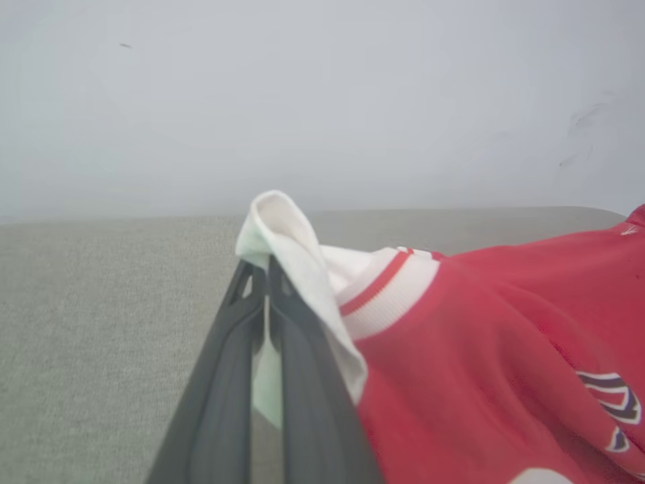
point x=198, y=238 camera range: 13.2 inches
point x=87, y=225 camera range: 13.1 inches
point x=526, y=79 camera range: 23.2 inches
point x=369, y=205 camera range: 25.3 inches
